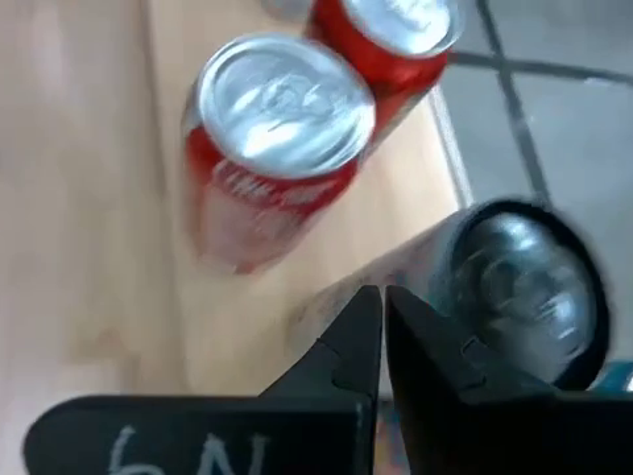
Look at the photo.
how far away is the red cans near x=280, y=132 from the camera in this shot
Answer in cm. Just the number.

13.3

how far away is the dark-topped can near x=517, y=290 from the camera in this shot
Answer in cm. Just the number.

10.6

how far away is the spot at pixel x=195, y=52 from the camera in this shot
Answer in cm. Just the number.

27.6

